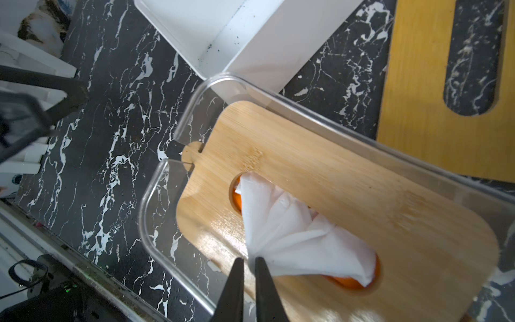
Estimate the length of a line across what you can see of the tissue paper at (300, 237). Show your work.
True size ~ 4.4 cm
Opposite edges: (277, 275), (316, 212)
Size in the image = sqrt((316 - 277)**2 + (275 - 212)**2) = 74 px
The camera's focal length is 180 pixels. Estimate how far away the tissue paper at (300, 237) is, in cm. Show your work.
Distance = focal length * true size / size in the image = 180 * 4.4 / 74 = 10.7 cm
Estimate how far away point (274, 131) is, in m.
0.125
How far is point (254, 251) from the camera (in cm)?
9.6
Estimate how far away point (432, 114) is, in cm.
16.5
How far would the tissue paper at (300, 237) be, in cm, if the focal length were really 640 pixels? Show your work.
Distance = focal length * true size / size in the image = 640 * 4.4 / 74 = 38.1 cm
